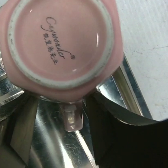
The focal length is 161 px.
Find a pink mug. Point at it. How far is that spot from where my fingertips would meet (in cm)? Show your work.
Where the fingertips would meet: at (61, 90), depth ≈ 14.9 cm
Pink mug: at (60, 33), depth ≈ 7.6 cm
Ahead = object depth - fingertip depth = 7.6 - 14.9 = -7.3 cm
Right of the fingertips ≈ 0.1 cm
Down from the fingertips ≈ -3.6 cm
Total distance = √(ahead² + right² + down²) = √((-7.3)² + 0.1² + (-3.6)²) = 8.1 cm
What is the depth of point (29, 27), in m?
0.07
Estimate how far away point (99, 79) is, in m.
0.08
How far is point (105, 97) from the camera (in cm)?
11.1
